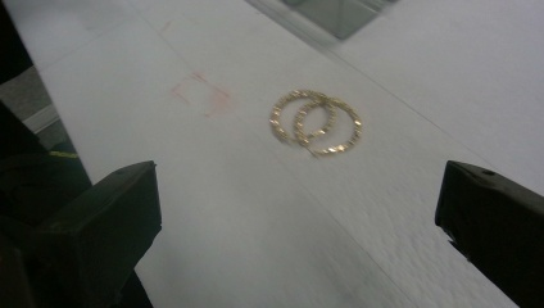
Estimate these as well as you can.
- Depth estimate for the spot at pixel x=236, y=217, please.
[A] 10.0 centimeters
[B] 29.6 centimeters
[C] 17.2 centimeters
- C
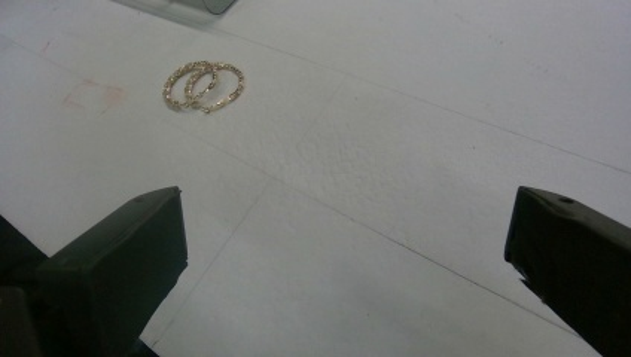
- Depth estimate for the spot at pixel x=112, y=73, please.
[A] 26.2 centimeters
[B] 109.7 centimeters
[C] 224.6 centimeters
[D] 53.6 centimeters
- A
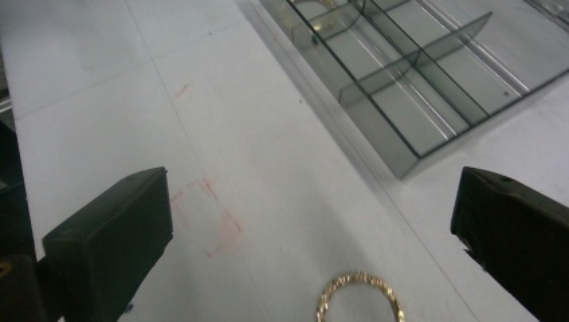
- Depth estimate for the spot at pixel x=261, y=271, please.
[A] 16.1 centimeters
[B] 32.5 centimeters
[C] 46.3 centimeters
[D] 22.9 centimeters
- A
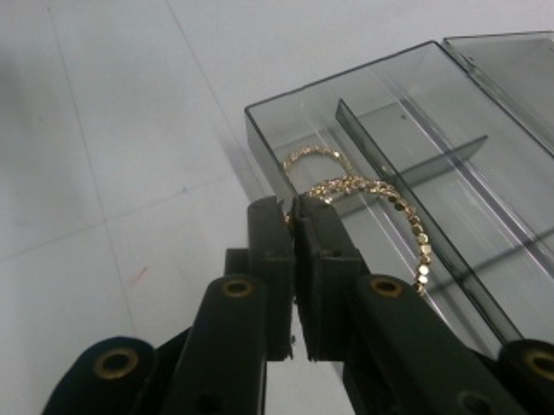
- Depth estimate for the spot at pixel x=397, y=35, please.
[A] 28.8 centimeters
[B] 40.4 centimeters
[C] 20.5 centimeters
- A
